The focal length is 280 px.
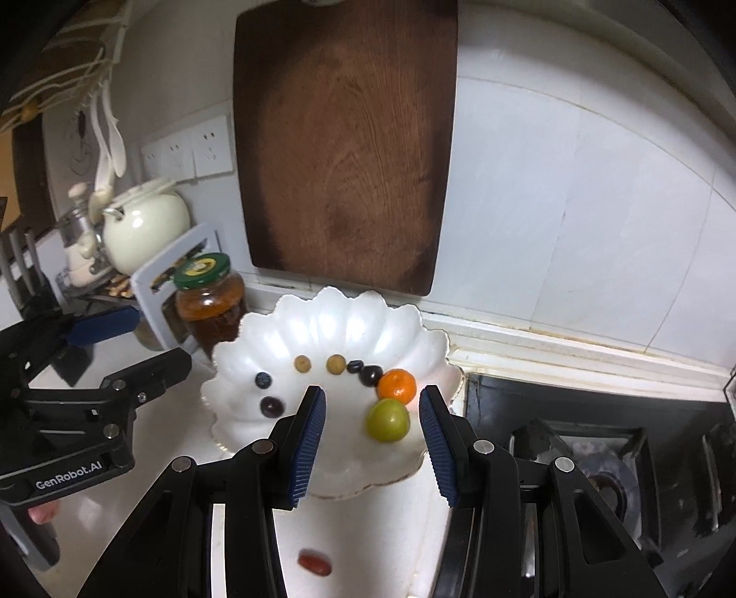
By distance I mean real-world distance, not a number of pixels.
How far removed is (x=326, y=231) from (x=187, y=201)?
29.3cm

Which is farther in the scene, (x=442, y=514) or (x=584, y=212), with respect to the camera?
(x=584, y=212)

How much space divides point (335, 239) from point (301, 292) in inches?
5.39

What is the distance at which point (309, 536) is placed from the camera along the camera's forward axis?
206 millimetres

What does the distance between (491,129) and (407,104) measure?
3.64 inches

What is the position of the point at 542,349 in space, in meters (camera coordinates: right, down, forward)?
(0.252, 0.049, 0.365)

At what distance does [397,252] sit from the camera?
323 millimetres

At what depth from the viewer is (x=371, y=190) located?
288mm

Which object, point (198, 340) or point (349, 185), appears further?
point (198, 340)

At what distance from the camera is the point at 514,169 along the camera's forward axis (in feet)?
0.825

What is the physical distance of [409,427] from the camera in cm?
26.9

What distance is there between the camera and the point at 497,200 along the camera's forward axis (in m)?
0.281

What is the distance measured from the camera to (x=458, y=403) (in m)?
0.331

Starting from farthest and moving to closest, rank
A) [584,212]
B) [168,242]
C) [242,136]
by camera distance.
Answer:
[168,242] > [242,136] > [584,212]

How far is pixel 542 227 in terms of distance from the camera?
280 mm

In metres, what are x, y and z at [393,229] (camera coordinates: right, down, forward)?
(0.024, -0.097, 0.307)

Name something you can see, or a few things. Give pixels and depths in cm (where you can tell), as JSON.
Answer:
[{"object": "white shell-shaped plate", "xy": [321, 331], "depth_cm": 39.4}, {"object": "blueberry", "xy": [263, 380], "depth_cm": 32.9}, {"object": "green plum", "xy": [387, 420], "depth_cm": 26.4}, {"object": "dark grape", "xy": [271, 407], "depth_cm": 29.3}, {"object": "red date", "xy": [314, 564]}, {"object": "gas stove", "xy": [612, 460]}]

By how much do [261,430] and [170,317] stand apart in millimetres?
209
